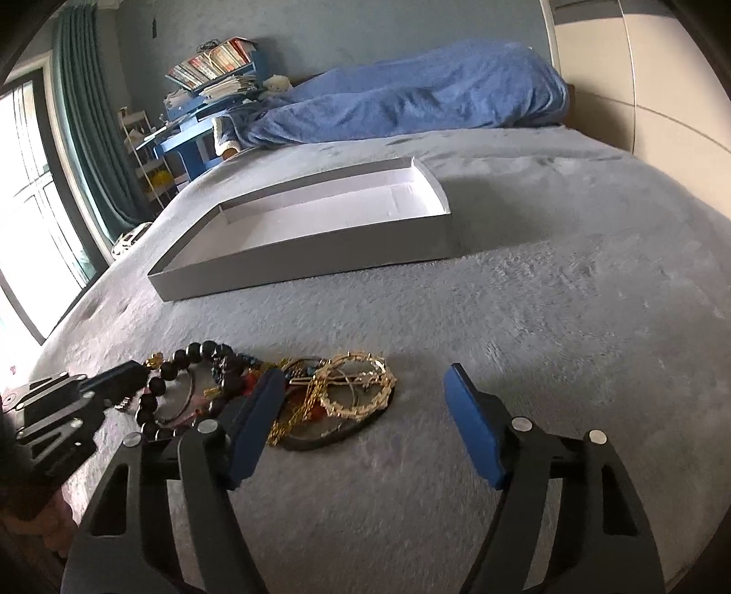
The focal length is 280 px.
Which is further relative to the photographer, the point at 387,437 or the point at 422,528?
the point at 387,437

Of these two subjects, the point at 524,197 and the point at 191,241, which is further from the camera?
the point at 191,241

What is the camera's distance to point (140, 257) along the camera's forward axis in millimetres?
387

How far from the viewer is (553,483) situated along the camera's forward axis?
0.08 meters

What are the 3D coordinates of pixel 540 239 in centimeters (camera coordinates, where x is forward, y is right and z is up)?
(20.6, 15.6, 5.3)

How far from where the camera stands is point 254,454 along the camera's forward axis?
0.247 feet

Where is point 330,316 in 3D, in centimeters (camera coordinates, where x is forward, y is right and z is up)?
(18.6, -2.1, -1.1)

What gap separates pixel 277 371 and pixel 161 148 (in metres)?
1.95

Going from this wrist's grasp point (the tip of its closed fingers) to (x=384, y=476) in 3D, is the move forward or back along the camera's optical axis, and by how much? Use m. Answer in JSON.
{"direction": "back", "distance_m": 0.029}

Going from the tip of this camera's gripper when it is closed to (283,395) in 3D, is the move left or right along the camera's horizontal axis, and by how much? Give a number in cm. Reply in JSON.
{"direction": "left", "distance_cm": 3.4}

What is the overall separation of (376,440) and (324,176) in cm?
33.0

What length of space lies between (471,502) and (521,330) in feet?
0.32

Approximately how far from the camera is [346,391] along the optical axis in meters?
0.14

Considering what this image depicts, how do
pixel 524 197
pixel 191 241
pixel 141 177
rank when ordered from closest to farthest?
pixel 524 197 → pixel 191 241 → pixel 141 177

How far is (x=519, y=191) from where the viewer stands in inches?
11.34

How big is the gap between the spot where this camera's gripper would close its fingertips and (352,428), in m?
0.03

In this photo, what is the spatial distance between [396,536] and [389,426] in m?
0.05

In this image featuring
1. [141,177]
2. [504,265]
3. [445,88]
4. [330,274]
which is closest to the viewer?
[504,265]

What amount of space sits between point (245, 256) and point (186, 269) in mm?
67

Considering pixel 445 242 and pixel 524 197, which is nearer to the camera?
pixel 445 242

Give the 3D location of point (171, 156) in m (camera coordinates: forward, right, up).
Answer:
(1.631, -1.505, 1.130)

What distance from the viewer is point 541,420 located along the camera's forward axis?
10.0 centimetres

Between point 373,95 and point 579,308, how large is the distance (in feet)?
3.33

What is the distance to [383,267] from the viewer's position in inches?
8.51

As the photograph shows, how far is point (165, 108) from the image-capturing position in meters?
1.35

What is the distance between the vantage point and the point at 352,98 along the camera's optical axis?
0.85m

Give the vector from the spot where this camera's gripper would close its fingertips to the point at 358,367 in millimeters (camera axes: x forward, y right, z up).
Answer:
(19, -3, 0)
